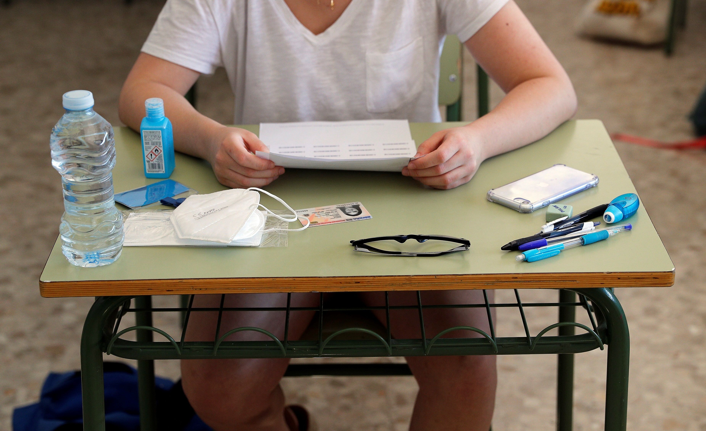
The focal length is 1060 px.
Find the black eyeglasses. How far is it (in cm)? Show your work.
Pixel: (404, 237)
Edge pixels: (352, 244), (469, 244)
Size in the image = 469 - 352 = 117 px
True size: about 13.3 cm
Distance from the camera = focal length * true size / size in the image = 1060 * 13.3 / 117 = 120.5 cm
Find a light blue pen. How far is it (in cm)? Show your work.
Pixel: (570, 244)
Edge pixels: (515, 259), (632, 225)
Size in the image = sqrt((632 - 515)^2 + (259 - 225)^2) = 122 px
True size: about 13.7 cm
Distance from the camera = focal length * true size / size in the image = 1060 * 13.7 / 122 = 119.0 cm
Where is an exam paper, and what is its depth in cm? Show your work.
Pixel: (339, 144)
Edge pixels: (260, 138), (415, 145)
Size in the image = sqrt((415 - 260)^2 + (145 - 138)^2) = 155 px
True size: about 21.4 cm
Distance from the camera = focal length * true size / size in the image = 1060 * 21.4 / 155 = 146.3 cm
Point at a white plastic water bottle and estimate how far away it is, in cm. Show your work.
Pixel: (86, 183)
Edge pixels: (76, 89), (94, 265)
Size in the image = sqrt((94 - 76)^2 + (265 - 89)^2) = 177 px
True size: about 19.6 cm
Distance from the camera = focal length * true size / size in the image = 1060 * 19.6 / 177 = 117.4 cm
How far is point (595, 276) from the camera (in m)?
1.145
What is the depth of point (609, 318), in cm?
119.9
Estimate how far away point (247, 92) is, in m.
1.688
